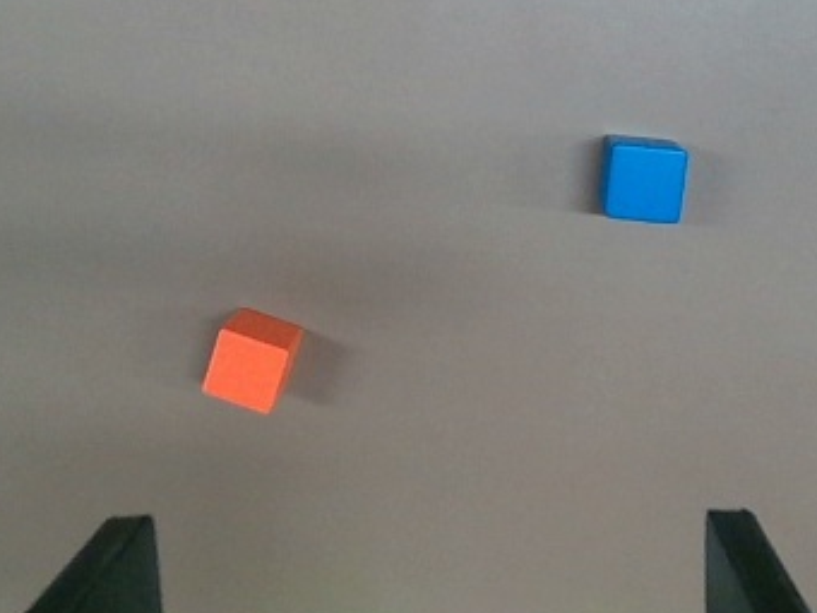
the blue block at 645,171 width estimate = 51 millimetres
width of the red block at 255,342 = 52 millimetres
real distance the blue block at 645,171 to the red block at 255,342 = 286 millimetres
